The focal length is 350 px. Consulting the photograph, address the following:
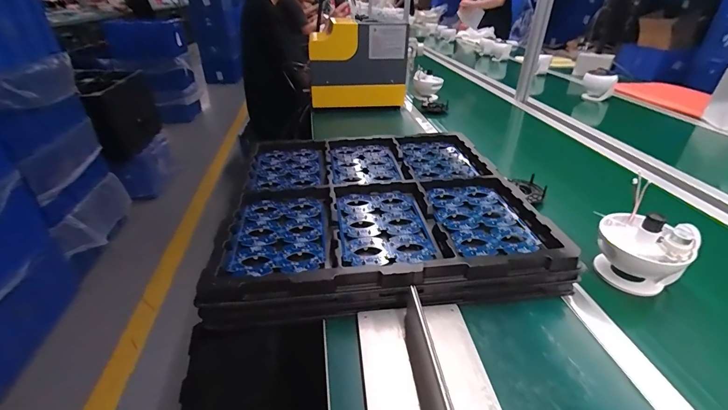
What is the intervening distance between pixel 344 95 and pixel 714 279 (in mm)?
1112

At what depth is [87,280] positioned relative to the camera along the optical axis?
61.14 inches

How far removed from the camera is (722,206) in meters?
0.810

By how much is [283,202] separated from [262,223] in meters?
0.073

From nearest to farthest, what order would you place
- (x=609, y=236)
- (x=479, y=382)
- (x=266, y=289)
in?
(x=479, y=382) < (x=266, y=289) < (x=609, y=236)

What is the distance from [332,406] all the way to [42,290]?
136.2cm

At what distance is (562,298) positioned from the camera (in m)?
0.530

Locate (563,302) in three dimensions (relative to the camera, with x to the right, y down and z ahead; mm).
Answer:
(295, 144, 523)

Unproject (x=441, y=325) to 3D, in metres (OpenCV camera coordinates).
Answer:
(0.099, 0.155, 0.456)

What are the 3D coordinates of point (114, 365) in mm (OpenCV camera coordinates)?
(-943, 605, 1336)

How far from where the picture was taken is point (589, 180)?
4.615 ft

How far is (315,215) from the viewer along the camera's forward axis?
61.5 centimetres

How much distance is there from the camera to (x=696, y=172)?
128.9 cm

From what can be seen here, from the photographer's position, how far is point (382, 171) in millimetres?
755

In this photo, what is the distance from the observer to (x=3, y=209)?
110.9 cm

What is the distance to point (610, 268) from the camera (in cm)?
57.5

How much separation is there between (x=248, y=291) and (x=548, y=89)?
6.698ft

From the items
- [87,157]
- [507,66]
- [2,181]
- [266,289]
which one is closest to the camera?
[266,289]

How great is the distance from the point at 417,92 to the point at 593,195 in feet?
2.664

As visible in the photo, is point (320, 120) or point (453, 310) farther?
point (320, 120)

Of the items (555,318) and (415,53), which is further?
(415,53)

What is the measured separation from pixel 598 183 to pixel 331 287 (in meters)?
1.346

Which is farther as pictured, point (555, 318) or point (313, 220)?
point (313, 220)
